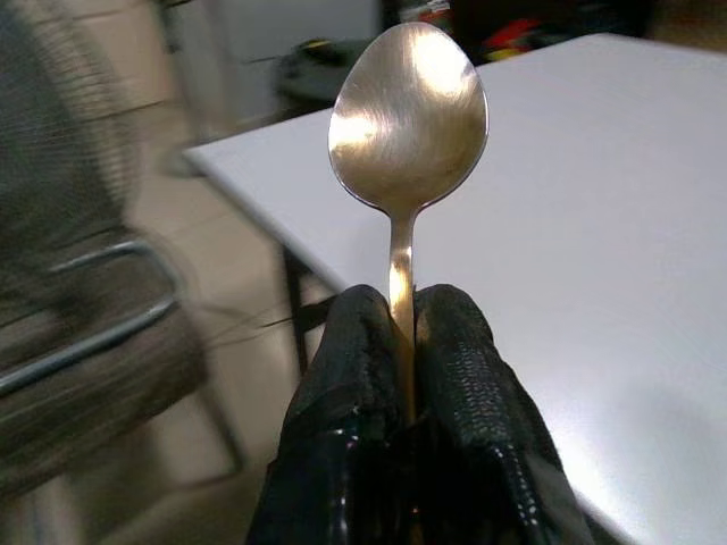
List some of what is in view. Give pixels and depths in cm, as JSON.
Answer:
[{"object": "metal spoon", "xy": [410, 118], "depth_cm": 12.0}]

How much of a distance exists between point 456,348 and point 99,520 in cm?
98.9

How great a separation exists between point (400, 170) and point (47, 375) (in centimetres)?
63.1

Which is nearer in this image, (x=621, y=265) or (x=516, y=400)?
(x=516, y=400)

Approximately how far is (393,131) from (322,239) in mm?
219

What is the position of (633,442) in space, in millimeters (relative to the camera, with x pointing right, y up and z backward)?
(125, -80, -212)

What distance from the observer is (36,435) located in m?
0.56

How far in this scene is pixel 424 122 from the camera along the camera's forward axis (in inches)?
4.72

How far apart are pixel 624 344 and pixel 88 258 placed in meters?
0.81

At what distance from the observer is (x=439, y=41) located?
0.13 metres

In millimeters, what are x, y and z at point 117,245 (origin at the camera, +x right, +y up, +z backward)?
(-432, 39, -807)

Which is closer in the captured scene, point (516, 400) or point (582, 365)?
point (516, 400)

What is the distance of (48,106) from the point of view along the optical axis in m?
0.77

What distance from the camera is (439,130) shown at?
4.69 inches

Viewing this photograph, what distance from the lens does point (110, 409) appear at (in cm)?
60.5

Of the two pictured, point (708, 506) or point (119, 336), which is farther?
point (119, 336)

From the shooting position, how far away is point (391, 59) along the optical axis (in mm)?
127

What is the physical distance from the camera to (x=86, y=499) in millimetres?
846
